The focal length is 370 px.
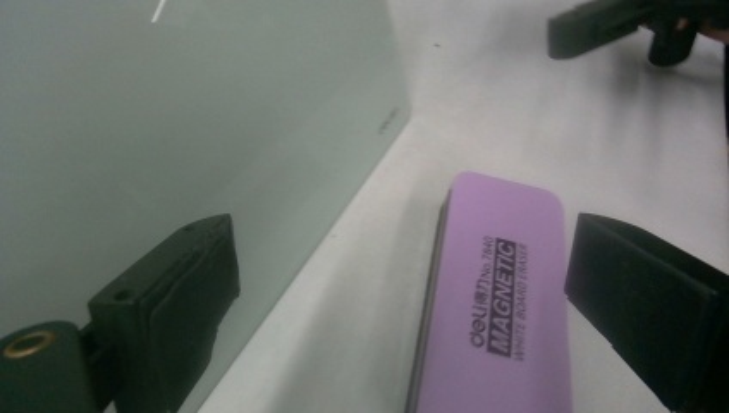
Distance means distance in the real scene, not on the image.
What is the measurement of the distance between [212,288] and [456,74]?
0.224 m

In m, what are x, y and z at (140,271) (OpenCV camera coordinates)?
(-0.040, 0.011, 0.066)

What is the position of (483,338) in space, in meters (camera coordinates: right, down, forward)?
(0.042, 0.047, 0.132)

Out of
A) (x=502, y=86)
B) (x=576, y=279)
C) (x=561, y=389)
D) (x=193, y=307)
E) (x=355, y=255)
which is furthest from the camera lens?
(x=502, y=86)

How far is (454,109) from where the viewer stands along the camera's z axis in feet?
0.763

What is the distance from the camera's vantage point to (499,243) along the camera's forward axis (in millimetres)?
153

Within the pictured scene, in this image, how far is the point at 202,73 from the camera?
0.107m

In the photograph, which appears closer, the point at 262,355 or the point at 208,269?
the point at 208,269

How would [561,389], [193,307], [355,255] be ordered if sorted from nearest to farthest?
[193,307] < [561,389] < [355,255]

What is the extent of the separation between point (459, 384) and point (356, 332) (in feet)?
0.160

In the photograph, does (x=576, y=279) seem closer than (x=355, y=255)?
Yes

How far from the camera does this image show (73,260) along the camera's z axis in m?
0.091

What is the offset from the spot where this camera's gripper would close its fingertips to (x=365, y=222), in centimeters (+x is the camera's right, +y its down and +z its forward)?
(-0.9, 0.0, 7.1)

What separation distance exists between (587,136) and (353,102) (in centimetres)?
15.1

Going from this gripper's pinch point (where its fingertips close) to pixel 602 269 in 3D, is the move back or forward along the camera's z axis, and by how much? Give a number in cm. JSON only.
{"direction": "back", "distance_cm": 3.1}

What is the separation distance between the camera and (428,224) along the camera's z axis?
0.615 ft

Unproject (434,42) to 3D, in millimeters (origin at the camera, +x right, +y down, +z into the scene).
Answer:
(50, -119, 268)

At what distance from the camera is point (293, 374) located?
147mm

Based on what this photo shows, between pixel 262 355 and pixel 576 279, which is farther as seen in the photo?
pixel 262 355

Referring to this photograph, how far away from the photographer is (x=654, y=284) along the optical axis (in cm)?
6.9

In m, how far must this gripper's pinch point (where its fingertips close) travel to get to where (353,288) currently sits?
0.062

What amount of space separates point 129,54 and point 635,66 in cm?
31.3

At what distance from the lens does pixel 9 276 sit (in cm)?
8.1

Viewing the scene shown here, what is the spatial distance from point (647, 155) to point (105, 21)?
0.871ft

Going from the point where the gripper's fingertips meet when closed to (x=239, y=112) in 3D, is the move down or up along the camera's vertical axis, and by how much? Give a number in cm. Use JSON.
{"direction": "up", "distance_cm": 3.8}

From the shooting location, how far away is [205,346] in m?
0.074

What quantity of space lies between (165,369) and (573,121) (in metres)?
0.250
